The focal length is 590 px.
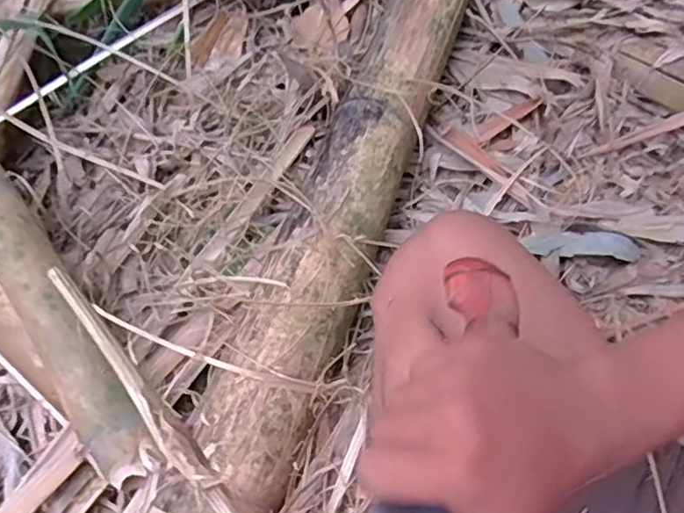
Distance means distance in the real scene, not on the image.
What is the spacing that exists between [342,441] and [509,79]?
550 mm

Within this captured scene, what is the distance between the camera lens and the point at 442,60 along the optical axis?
2.783 ft

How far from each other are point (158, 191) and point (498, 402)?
26.14 inches

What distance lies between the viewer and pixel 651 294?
0.640 meters

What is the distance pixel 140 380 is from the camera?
321mm

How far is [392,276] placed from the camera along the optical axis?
0.513 m

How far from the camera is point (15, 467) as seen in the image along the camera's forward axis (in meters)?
0.682

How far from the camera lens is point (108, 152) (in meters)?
0.881

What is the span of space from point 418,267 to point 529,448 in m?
0.241

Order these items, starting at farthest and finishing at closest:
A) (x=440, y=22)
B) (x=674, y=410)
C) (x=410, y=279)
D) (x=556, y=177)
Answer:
(x=440, y=22), (x=556, y=177), (x=410, y=279), (x=674, y=410)

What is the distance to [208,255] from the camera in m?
0.755

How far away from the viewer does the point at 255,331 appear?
2.061 feet

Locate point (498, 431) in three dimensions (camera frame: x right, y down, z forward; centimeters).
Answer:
(7.0, 7.7, 25.4)

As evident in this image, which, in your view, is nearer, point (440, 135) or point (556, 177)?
point (556, 177)

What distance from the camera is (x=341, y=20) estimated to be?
3.224 ft

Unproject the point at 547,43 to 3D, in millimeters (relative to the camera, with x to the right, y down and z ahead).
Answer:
(296, -305, 818)

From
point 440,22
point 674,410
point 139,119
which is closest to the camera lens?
point 674,410

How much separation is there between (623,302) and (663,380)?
383 millimetres

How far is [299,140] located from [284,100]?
8.5 centimetres

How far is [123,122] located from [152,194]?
16.4 centimetres

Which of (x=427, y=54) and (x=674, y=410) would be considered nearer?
(x=674, y=410)

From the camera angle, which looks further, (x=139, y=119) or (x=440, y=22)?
(x=139, y=119)

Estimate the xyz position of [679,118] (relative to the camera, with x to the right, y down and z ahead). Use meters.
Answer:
(0.438, -0.180, 0.720)
